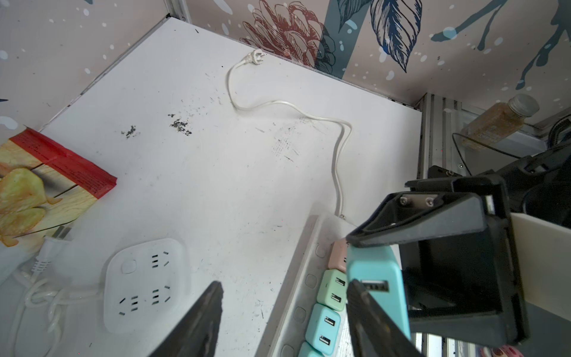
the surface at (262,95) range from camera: 47 centimeters.
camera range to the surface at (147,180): 36 centimeters.
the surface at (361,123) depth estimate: 46 centimeters.
